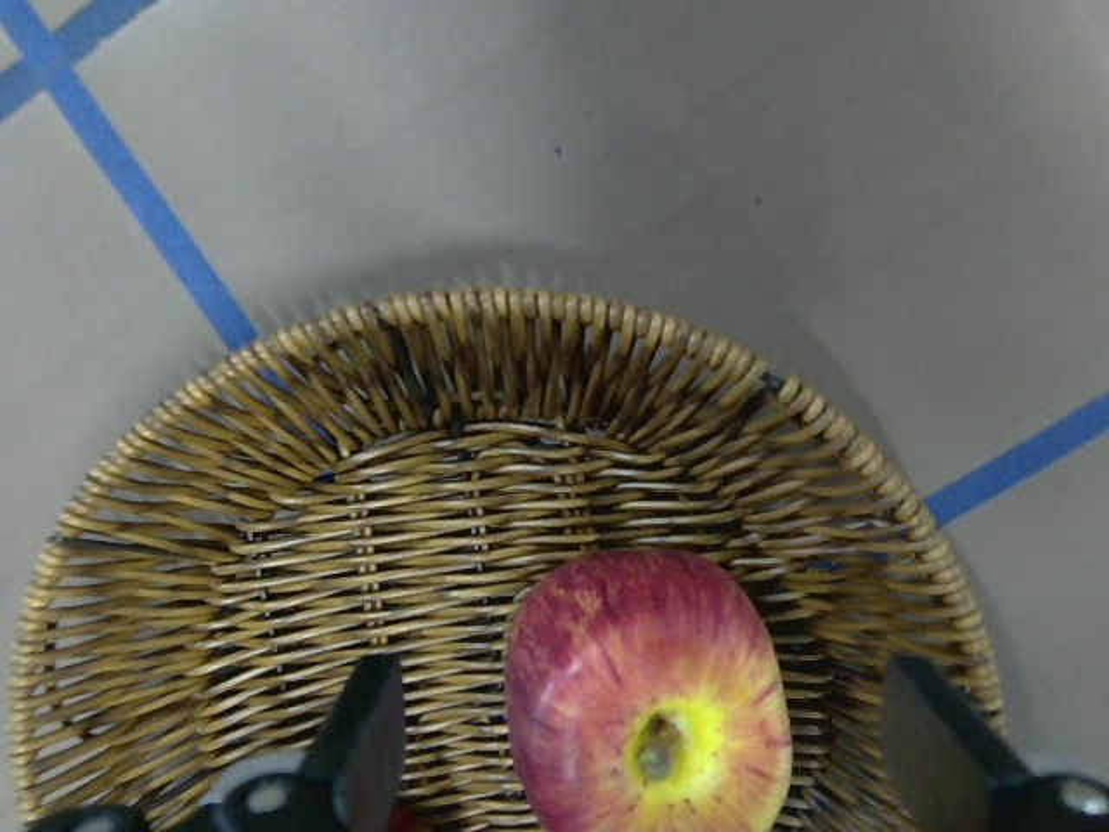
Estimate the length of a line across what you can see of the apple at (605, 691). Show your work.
True size ≈ 6.7 cm
Edge pixels: (505, 691), (782, 691)
Size in the image = 782 - 505 = 277 px
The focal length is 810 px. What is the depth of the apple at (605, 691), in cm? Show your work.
Depth = focal length · true size / size in the image = 810 · 6.7 / 277 = 19.6 cm
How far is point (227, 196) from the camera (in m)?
0.227
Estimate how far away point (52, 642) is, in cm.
21.5
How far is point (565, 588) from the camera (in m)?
0.200
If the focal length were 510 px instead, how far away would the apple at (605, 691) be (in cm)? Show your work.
Depth = focal length · true size / size in the image = 510 · 6.7 / 277 = 12.3 cm
